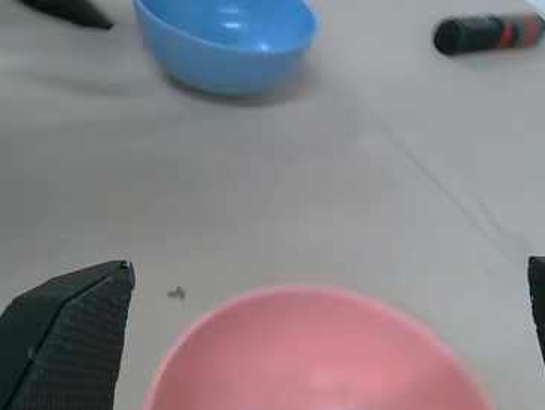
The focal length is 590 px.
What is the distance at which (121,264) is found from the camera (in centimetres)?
9.9

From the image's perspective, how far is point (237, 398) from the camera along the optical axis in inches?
9.71

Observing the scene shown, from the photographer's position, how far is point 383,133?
0.453 metres

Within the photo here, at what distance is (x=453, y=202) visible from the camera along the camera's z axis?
1.356 ft

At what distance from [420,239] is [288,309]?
0.526ft

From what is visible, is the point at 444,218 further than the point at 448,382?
Yes

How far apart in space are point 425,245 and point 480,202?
0.076 meters

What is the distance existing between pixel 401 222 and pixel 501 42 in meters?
0.316

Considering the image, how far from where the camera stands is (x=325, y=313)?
254 millimetres

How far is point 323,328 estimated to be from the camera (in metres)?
0.259

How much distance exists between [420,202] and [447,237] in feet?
0.109

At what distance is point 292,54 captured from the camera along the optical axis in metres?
0.396

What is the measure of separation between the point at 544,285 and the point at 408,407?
7.35 inches

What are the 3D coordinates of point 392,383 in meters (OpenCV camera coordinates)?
(0.055, 0.083, 0.268)

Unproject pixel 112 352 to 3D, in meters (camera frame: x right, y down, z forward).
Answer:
(-0.025, 0.023, 0.092)

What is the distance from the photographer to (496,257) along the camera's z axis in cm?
38.4

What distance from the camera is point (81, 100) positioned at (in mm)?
384

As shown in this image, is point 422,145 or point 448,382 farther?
point 422,145

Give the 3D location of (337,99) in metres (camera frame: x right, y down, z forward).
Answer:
(0.052, -0.084, 0.469)

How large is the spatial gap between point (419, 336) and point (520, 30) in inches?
18.37
